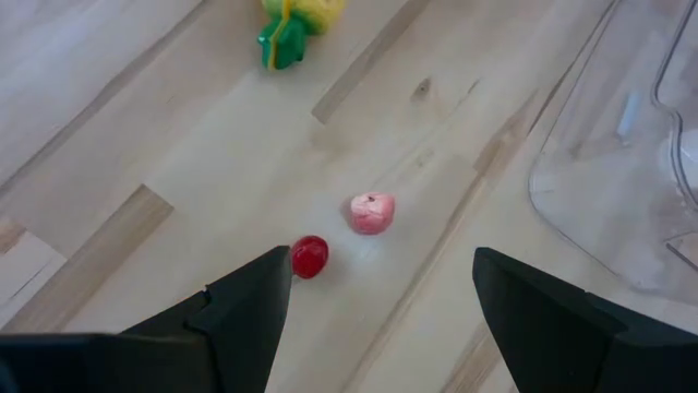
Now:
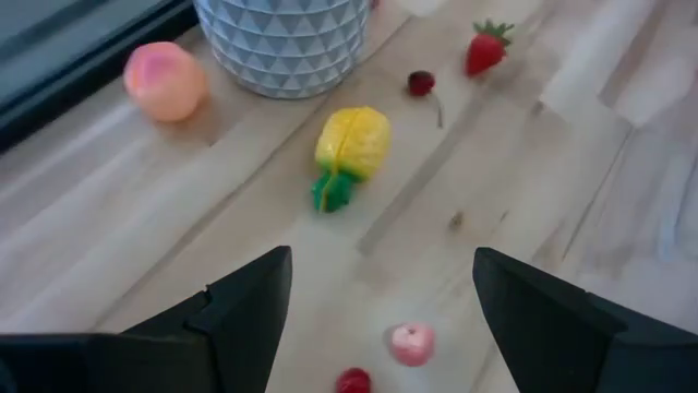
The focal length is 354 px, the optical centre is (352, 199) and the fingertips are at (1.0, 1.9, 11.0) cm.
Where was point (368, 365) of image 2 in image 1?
[324, 232]
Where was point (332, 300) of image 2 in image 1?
[285, 169]
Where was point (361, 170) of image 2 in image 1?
[318, 16]
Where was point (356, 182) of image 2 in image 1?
[310, 34]
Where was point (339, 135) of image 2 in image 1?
out of view
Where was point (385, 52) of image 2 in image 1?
out of view
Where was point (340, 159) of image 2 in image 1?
[292, 1]
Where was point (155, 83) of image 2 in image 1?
out of view
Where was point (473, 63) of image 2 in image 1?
out of view
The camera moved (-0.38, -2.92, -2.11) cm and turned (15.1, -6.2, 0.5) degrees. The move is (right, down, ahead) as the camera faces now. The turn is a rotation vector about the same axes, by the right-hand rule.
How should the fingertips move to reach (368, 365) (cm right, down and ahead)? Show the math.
In image 1: (324, 232)
Lens distortion: small
Without the rotation = (324, 232) rotated by (-15.1, 6.2, -0.5) degrees = (363, 331)
Disparity in y = 331 - 365 = -34 px
Pixels from centre = 331 - 199 = 132 px
Depth = (focal length * move down - pixels from centre * move ahead) / disparity = (354 * (-2.92) - 132 * (-2.11)) / (-34) = (-1033.68 - (-278.52)) / (-34) = -755.16 / (-34) = 22.2 cm
Right of the camera = (x - centre x) * depth / focal length = (368 - 352) * 22.2 / 354 = 1.0 cm
Down from the camera = (y - centre y) * depth / focal length = (365 - 199) * 22.2 / 354 = 10.4 cm
Offset = (right, down, depth) - fingertips = (1.0, 10.4, 22.2) - (1.0, 1.9, 11.0) = (0.0, 8.5, 11.2) cm
Between the fingers? no
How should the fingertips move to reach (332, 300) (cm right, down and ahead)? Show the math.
In image 1: (285, 169)
Lens distortion: small
Without the rotation = (285, 169) rotated by (-15.1, 6.2, -0.5) degrees = (324, 263)
Disparity in y = 263 - 300 = -37 px
Pixels from centre = 263 - 199 = 64 px
Depth = (focal length * move down - pixels from centre * move ahead) / disparity = (354 * (-2.92) - 64 * (-2.11)) / (-37) = (-1033.68 - (-135.04)) / (-37) = -898.64 / (-37) = 24.3 cm
Right of the camera = (x - centre x) * depth / focal length = (332 - 352) * 24.3 / 354 = -1.4 cm
Down from the camera = (y - centre y) * depth / focal length = (300 - 199) * 24.3 / 354 = 6.9 cm
Offset = (right, down, depth) - fingertips = (-1.4, 6.9, 24.3) - (1.0, 1.9, 11.0) = (-2.4, 5.0, 13.3) cm
Between the fingers? no
